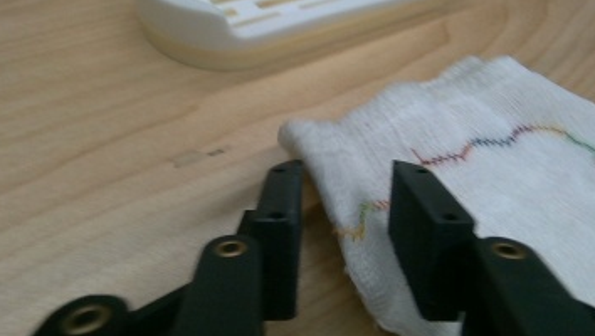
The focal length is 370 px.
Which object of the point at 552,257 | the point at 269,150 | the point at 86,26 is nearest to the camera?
the point at 552,257

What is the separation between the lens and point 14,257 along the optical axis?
0.315ft

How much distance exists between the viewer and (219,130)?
5.01 inches

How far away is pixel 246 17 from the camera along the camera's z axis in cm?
14.1

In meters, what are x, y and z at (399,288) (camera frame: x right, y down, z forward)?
(0.024, 0.029, 0.086)

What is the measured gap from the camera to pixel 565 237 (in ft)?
0.324

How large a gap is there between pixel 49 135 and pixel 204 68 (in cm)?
5.6

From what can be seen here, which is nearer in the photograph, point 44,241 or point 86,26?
point 44,241

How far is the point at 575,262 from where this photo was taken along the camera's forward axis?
0.095m

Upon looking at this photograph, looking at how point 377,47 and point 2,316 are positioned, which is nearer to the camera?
point 2,316

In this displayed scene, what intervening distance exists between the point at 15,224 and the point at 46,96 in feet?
0.154

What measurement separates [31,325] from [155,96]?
3.04 inches

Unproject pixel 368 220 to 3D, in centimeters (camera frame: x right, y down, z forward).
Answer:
(1.9, 1.4, 9.5)

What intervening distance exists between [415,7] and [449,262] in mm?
148

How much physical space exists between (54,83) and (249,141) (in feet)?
0.231

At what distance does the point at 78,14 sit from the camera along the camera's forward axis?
14.9 cm

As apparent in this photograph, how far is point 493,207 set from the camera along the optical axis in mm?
103

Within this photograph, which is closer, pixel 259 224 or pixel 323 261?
pixel 259 224

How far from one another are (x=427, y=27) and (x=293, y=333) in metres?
0.156

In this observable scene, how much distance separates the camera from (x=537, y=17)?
0.201 meters

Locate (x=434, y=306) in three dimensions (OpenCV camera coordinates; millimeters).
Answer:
(28, 28, 73)

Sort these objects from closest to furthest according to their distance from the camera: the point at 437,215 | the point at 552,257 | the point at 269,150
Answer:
the point at 437,215
the point at 552,257
the point at 269,150

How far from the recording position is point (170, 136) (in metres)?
0.123
